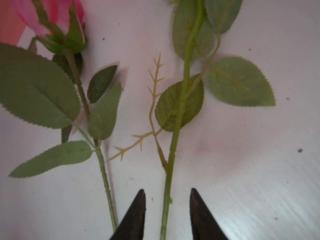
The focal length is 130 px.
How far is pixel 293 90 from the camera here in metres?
0.09

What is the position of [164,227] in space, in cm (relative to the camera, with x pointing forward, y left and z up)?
(12.8, -0.4, -9.5)

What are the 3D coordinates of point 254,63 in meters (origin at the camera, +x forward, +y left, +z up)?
(0.100, -0.073, 0.040)

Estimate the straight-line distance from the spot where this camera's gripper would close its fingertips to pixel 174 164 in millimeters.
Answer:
35

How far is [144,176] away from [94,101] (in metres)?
0.09

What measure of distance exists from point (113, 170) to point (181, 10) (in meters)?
0.16

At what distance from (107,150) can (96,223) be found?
0.284 ft

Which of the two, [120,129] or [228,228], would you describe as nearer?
[228,228]

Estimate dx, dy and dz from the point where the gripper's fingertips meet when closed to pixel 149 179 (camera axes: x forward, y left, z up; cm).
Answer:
(4.1, 1.3, -0.6)

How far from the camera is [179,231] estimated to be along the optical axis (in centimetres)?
12.6

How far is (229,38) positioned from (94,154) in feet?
0.57

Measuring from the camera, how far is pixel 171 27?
122 mm

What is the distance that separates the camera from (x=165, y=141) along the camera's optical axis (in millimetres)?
128

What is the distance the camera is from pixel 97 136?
13.5 cm

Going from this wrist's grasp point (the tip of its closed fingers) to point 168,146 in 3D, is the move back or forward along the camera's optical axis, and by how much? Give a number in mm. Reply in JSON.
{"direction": "forward", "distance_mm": 33}

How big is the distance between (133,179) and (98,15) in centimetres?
17.4

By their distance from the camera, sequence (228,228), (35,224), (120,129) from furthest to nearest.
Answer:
1. (35,224)
2. (120,129)
3. (228,228)

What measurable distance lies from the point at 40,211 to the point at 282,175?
301 mm

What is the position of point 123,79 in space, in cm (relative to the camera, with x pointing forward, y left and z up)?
(14.2, 3.8, 3.9)

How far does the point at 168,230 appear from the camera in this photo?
0.427ft

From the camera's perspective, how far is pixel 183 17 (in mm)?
107

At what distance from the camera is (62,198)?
0.603 ft

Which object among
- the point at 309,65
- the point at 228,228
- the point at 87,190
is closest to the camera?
the point at 309,65

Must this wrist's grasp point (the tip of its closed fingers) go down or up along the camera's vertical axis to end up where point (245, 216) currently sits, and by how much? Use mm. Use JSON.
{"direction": "down", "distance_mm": 23}

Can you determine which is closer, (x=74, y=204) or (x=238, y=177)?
(x=238, y=177)

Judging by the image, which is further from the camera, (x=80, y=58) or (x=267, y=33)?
(x=80, y=58)

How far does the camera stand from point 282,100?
9.4cm
